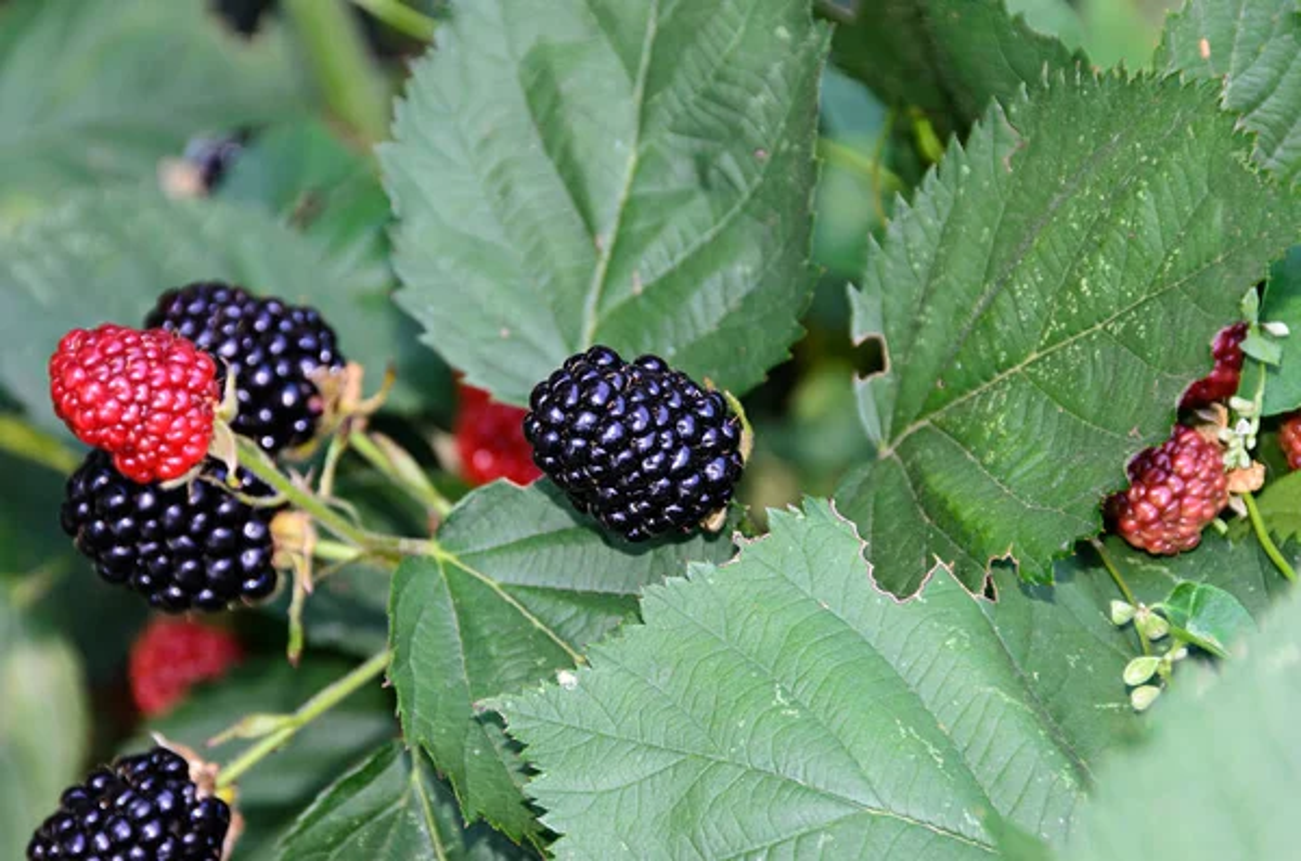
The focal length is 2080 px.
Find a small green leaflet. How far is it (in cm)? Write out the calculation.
Position in the image: (510, 630)
Endpoints: (432, 760), (575, 517)
Span in the image = sqrt((575 - 432)^2 + (760 - 517)^2) = 282 px
Real span: about 3.2 cm
Depth = focal length * real span / span in the image = 2080 * 3.2 / 282 = 23.6 cm
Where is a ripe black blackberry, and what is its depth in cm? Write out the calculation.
Position in the image: (634, 443)
Endpoints: (532, 395), (733, 489)
Span in the image = sqrt((733 - 532)^2 + (489 - 395)^2) = 222 px
Real span: about 2.4 cm
Depth = focal length * real span / span in the image = 2080 * 2.4 / 222 = 22.5 cm
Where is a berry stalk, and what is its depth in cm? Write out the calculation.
Position in the image: (304, 718)
Endpoints: (217, 784), (389, 653)
Span in the image = sqrt((389 - 217)^2 + (784 - 653)^2) = 216 px
Real span: about 2.5 cm
Depth = focal length * real span / span in the image = 2080 * 2.5 / 216 = 24.1 cm
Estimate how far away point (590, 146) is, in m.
0.263
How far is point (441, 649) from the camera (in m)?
0.237
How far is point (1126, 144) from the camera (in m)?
0.218
